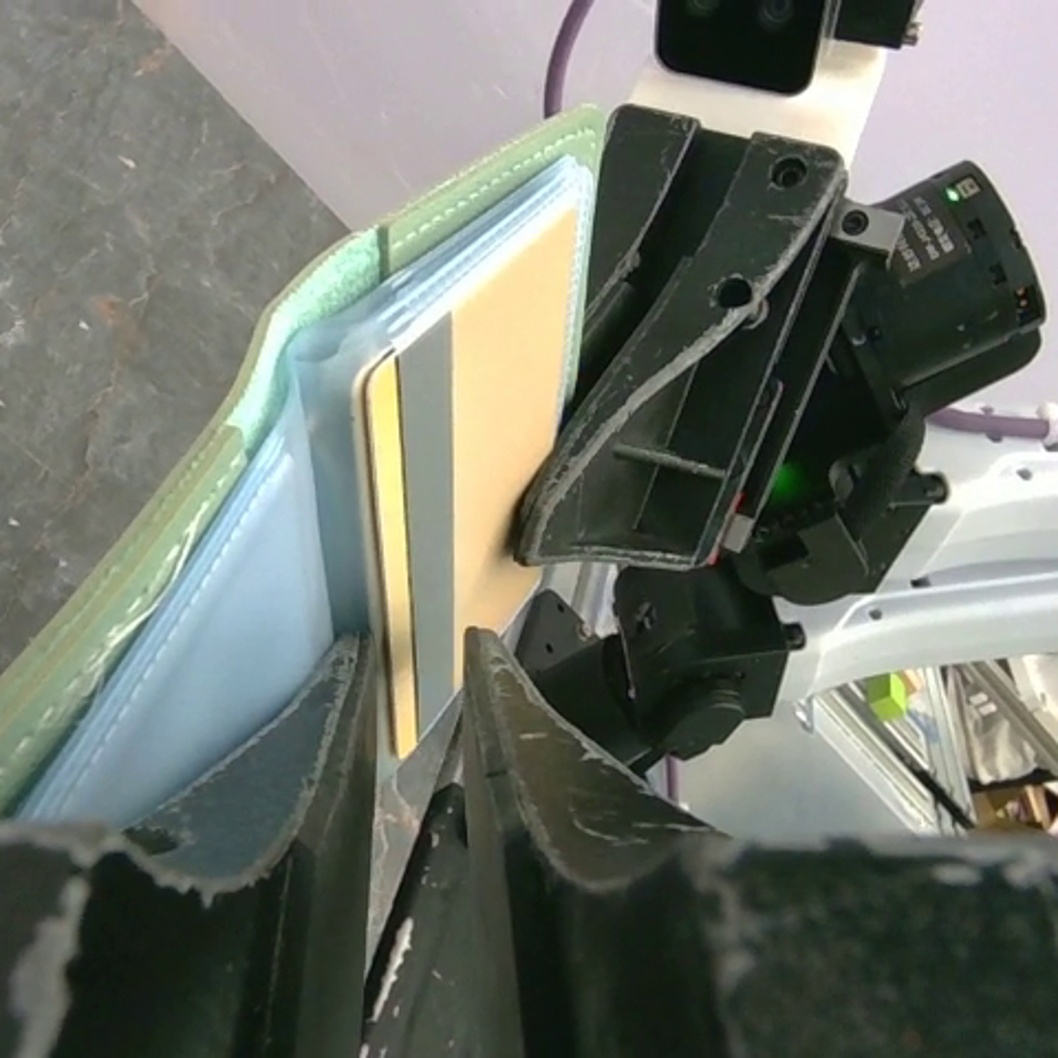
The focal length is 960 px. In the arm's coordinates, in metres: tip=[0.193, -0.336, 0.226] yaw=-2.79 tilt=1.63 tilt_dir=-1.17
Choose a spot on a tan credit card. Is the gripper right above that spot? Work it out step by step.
Tan credit card: at (508, 419)
Spot straight below the gripper: (419, 650)
Error right in the picture: about -0.003 m
Error up in the picture: about 0.029 m
Picture right, in the arm's axes = (cos(yaw), sin(yaw)) = (cos(-2.79), sin(-2.79)) = (-0.939, -0.344)
Picture up, in the arm's axes = (-sin(yaw), cos(yaw)) = (0.344, -0.939)
Move = error right * picture right + error up * picture up = -0.003 * (-0.939, -0.344) + 0.029 * (0.344, -0.939) = (0.013, -0.026) m
Goal = tip + move = (0.193, -0.336) + (0.013, -0.026) = (0.206, -0.362) m
Length of the move = sqrt(0.013^2 + (-0.026)^2) = 0.029 m
Lined up (within 0.02 m)? 0.029 >= 0.02, so no
